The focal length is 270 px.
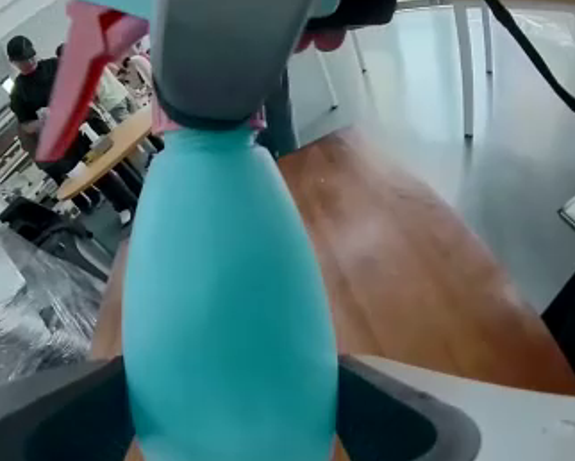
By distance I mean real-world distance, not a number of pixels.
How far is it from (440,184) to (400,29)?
8.857ft

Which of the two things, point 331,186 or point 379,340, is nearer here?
point 379,340

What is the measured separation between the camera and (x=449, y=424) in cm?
4.4

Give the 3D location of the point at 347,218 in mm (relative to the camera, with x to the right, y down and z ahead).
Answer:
(81, -15, 367)

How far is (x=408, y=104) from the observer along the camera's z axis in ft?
5.600

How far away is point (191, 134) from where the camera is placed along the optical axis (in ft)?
0.208

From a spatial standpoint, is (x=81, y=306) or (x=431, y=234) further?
(x=81, y=306)

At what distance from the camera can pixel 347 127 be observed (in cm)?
50.3

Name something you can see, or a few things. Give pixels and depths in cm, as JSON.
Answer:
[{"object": "spray bottle", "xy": [225, 331], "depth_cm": 5.7}]

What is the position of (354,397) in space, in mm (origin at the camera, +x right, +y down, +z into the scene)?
(20, 47, 70)

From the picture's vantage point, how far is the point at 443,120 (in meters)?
1.479

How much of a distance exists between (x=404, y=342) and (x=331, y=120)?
1913mm

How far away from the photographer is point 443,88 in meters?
1.686

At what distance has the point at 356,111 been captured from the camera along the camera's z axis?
1.885 metres

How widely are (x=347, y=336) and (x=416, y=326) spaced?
6.9cm

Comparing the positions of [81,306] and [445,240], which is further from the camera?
[81,306]

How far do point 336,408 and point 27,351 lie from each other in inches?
23.07

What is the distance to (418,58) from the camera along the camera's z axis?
209.5cm
